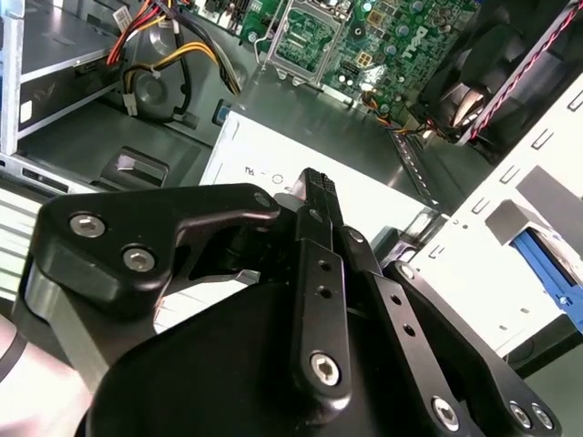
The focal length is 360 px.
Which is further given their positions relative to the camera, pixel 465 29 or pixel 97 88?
pixel 97 88

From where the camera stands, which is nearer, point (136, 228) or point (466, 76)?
point (136, 228)

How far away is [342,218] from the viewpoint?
135 millimetres

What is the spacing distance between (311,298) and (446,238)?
161 mm

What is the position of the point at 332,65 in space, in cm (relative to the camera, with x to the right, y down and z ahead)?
(3.6, -12.9, 30.5)

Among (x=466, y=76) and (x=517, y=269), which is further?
(x=517, y=269)

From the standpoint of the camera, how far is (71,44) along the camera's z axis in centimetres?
25.5

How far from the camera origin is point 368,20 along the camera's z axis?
11.16 inches

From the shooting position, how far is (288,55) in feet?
0.99

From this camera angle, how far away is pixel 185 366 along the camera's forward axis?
6.1 cm

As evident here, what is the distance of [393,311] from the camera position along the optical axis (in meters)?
0.09

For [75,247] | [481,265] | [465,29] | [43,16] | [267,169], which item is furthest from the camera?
[481,265]

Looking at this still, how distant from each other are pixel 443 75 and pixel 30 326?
27.2 centimetres

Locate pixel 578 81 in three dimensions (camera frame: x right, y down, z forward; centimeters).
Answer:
(13.1, -6.2, 16.2)

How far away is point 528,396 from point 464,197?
0.462ft

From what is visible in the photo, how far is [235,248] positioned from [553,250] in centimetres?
34.8

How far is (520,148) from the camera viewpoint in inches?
7.09

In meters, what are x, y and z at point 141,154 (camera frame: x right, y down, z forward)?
(-0.090, -0.038, 0.216)

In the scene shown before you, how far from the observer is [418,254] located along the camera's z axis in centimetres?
22.1

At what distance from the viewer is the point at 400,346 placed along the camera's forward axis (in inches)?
3.00

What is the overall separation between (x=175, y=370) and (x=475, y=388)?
0.237 ft

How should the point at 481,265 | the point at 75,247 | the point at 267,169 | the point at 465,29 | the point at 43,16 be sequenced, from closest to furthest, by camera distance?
the point at 75,247 < the point at 267,169 < the point at 465,29 < the point at 43,16 < the point at 481,265

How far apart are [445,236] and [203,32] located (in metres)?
0.24
